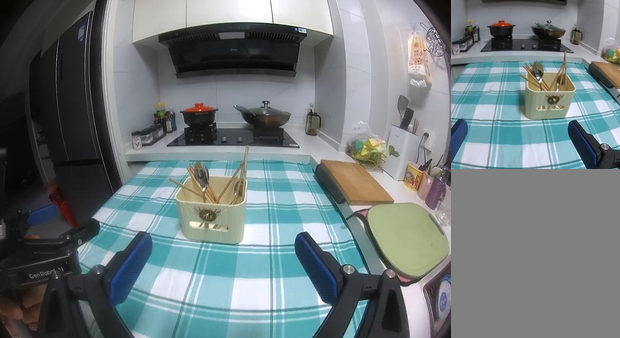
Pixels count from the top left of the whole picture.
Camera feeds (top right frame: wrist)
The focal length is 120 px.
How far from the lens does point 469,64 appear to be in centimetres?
73.7

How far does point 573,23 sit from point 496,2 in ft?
2.955

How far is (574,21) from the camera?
49.00 inches

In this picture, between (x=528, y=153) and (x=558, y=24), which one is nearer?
(x=528, y=153)

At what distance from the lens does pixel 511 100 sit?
0.483 meters

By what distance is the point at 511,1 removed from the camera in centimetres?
102.5

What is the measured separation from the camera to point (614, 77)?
0.595 metres

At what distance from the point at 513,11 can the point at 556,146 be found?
126.4 centimetres

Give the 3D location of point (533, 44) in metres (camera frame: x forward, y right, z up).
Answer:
(1.047, -0.015, 0.364)

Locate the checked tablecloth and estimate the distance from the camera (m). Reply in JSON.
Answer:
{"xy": [498, 142], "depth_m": 0.317}

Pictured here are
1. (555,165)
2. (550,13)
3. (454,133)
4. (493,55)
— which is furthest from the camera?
(550,13)

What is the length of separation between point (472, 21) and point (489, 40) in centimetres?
30.2

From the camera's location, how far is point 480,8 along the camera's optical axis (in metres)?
0.998

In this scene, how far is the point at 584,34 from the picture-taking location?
1147mm

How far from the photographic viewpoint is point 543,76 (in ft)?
1.522

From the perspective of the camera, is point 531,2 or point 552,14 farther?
point 552,14

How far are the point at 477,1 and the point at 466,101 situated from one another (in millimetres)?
1125

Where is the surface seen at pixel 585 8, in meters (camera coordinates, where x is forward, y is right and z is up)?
(1.023, 0.567, 0.807)
